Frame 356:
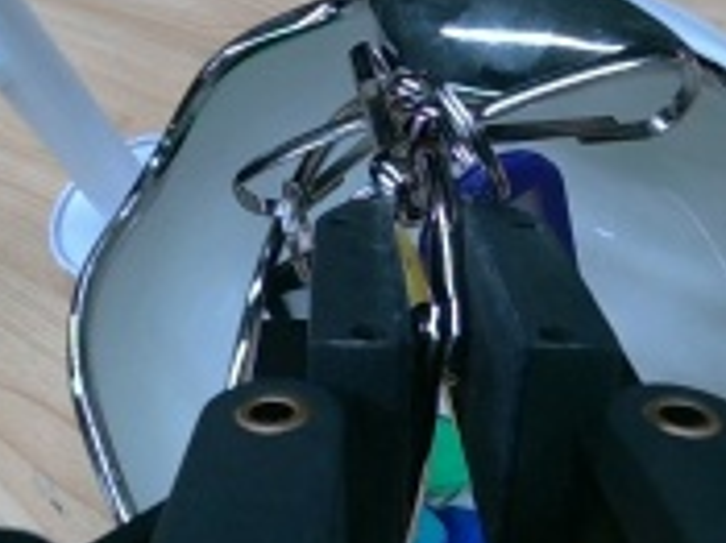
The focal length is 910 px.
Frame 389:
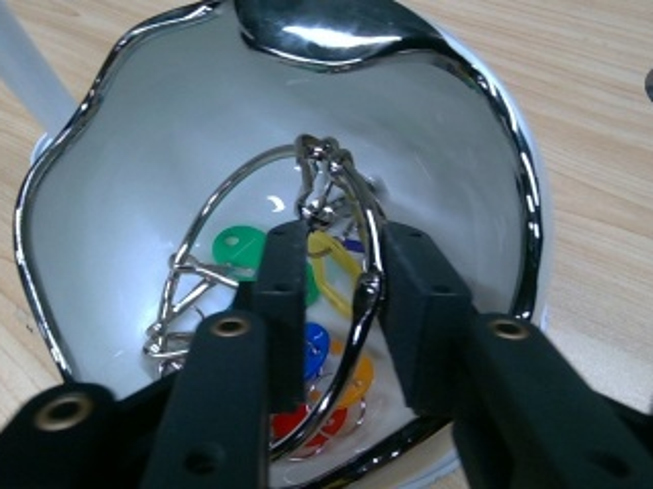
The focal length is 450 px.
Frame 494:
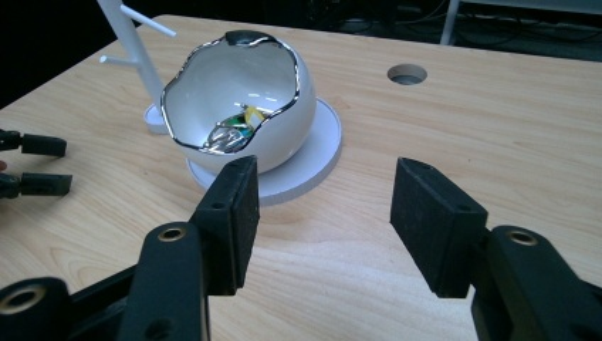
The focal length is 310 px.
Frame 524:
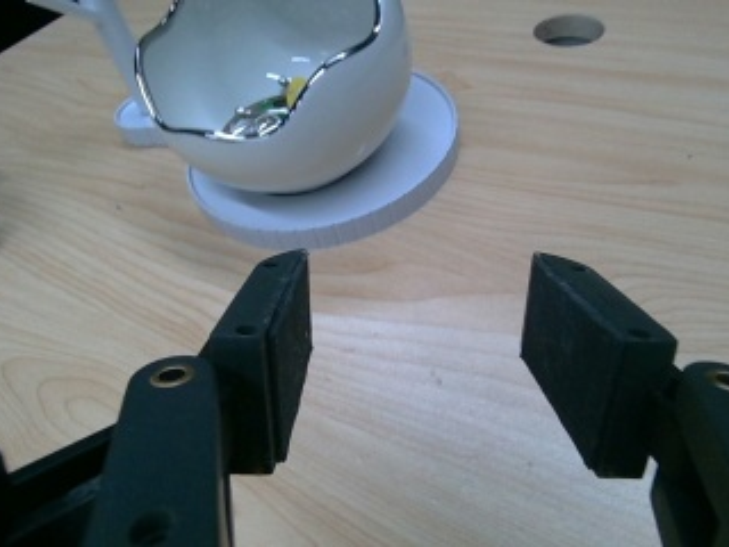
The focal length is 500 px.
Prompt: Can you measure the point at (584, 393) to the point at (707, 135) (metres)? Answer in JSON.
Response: {"answer_m": 0.256}

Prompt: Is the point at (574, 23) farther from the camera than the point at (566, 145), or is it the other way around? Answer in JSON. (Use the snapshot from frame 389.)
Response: {"answer": "point at (574, 23)"}

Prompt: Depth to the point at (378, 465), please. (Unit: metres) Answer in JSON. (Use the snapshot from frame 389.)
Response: {"answer_m": 0.068}

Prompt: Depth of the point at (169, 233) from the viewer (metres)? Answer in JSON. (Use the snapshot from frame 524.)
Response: {"answer_m": 0.291}

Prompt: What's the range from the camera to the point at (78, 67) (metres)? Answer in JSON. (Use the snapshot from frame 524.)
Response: {"answer_m": 0.466}

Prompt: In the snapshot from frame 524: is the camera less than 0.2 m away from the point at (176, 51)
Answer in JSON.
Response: {"answer": false}

